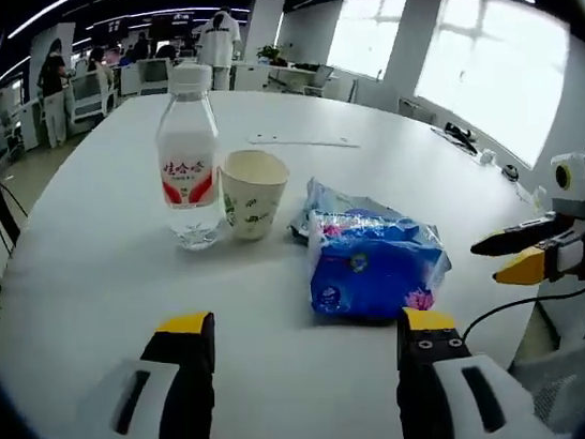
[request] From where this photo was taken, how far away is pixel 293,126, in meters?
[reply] Roughly 0.568 m.
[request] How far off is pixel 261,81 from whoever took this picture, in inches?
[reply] Roughly 111.9 in.
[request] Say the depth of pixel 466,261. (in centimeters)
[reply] Roughly 28.4 cm.
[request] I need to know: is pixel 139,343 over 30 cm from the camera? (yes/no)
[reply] No.
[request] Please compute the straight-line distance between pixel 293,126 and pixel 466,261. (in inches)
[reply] Roughly 20.2 in.
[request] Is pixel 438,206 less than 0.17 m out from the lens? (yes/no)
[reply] No.
